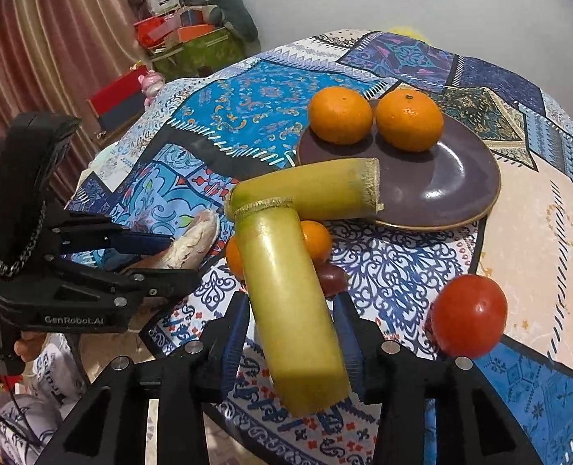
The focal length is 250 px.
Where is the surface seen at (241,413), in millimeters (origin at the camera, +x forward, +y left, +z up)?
(107, 24, -96)

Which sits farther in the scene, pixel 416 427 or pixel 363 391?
pixel 363 391

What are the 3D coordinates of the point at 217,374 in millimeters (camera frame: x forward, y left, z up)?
(67, 22, -44)

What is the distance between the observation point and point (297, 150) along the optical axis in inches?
8.60

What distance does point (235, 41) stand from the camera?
121.8 cm

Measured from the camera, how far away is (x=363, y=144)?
232 millimetres

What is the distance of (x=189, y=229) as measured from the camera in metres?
0.18

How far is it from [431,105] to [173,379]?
255 millimetres

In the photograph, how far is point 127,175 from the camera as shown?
0.29 metres

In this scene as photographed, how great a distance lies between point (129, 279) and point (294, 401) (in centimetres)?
10.7

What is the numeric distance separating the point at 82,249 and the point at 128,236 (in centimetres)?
4.0

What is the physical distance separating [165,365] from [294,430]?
0.08 meters

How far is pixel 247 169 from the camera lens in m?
0.23

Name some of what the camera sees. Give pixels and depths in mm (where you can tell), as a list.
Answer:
- brown plate (450,180): 185 mm
- tomato (468,315): 98 mm
- dark red fruit (331,278): 145 mm
- worktop (548,229)

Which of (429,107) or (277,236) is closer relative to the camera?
(277,236)

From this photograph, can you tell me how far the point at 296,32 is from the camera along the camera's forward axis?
1.11m

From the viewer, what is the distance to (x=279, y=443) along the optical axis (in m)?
0.10

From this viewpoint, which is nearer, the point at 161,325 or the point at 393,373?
the point at 393,373
